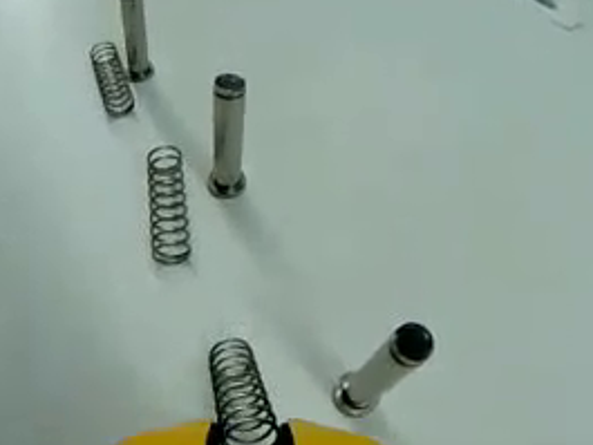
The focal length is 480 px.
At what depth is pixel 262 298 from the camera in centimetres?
17.9

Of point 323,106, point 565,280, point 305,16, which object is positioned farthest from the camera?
point 305,16

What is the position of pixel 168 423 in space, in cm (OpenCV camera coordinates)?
(-4.2, 6.9, 14.7)

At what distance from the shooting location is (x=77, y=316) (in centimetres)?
16.2

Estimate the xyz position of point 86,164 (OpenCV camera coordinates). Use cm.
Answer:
(-9.7, -2.6, 20.1)

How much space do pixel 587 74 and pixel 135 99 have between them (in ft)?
1.125

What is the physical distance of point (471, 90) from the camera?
0.904 feet

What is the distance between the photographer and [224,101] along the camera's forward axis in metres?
0.160

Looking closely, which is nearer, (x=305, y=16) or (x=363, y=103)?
(x=363, y=103)

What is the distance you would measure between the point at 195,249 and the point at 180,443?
10.8 centimetres

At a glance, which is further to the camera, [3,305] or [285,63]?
[285,63]

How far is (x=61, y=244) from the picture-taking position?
0.177m

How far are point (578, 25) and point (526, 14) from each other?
74 millimetres

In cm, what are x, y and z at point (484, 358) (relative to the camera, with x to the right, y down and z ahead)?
(7.7, 5.6, 17.7)

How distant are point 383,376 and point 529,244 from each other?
128mm

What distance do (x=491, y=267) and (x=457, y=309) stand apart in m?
0.030

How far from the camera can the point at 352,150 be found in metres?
0.229

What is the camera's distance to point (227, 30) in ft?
0.898

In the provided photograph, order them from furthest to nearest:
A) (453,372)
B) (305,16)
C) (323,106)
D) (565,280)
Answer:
(305,16), (323,106), (565,280), (453,372)

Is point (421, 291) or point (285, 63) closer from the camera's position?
point (421, 291)

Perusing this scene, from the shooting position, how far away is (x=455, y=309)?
0.188 metres

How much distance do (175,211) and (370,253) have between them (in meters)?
0.084

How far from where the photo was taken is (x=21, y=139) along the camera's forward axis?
0.204 m
